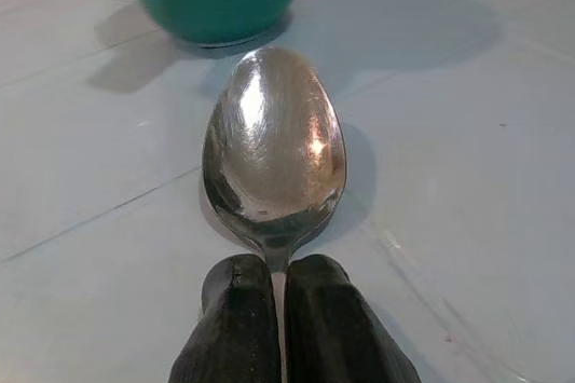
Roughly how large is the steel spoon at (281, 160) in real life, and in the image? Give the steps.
Real span ≈ 4.7 cm
Endpoints: (219, 97), (333, 212)
Span in pixels = √((333 - 219)² + (212 - 97)²) = 162 px
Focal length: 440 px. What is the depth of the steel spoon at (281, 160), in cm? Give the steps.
Distance = focal length × real span / span in pixels = 440 × 4.7 / 162 = 12.8 cm
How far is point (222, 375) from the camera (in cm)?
6.2
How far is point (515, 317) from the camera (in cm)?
9.8
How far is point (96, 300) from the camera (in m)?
0.114
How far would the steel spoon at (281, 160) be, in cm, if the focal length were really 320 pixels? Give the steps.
Distance = focal length × real span / span in pixels = 320 × 4.7 / 162 = 9.3 cm
